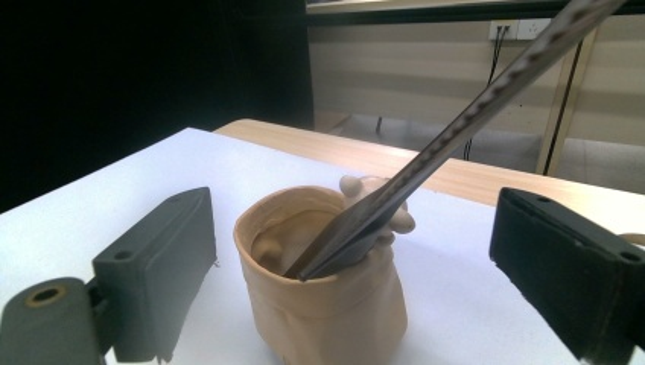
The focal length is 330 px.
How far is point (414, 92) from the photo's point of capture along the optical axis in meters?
1.401

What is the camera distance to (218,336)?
0.657 feet

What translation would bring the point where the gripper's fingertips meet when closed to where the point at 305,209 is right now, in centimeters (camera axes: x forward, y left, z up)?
(8.1, 1.9, -0.9)

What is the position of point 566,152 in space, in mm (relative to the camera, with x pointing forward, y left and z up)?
(1493, -1114, 131)

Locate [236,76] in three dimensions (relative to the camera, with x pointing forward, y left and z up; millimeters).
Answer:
(1421, 368, 452)

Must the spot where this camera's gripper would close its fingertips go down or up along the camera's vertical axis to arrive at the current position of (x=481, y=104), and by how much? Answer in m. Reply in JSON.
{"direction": "up", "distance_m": 0.019}

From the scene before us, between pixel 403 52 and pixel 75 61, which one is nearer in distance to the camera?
pixel 75 61

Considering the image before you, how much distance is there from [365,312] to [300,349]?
0.035 m

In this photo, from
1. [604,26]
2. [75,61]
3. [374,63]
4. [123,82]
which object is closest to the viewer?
[604,26]

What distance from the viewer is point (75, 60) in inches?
41.43

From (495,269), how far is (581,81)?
1.192 metres

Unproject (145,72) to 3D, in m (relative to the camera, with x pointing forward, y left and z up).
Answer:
(1.236, 0.664, 0.412)

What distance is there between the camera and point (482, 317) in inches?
7.46

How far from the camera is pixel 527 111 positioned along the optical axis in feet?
3.957

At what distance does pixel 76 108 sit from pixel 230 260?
114.7 centimetres

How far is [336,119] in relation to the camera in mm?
1734

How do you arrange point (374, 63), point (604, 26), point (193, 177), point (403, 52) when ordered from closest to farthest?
1. point (193, 177)
2. point (604, 26)
3. point (403, 52)
4. point (374, 63)

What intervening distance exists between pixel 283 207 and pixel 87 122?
1.222 metres

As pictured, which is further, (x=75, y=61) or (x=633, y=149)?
(x=633, y=149)

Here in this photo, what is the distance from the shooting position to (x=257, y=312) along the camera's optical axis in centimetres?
16.6

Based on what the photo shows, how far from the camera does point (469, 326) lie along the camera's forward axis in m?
0.186

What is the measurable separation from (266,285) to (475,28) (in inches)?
50.81

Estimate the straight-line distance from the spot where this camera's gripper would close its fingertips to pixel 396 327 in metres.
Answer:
0.088

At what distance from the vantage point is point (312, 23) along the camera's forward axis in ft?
3.648

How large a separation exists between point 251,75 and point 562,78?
44.87 inches

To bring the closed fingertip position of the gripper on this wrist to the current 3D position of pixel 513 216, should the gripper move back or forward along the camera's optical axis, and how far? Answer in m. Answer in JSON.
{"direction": "back", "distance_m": 0.023}
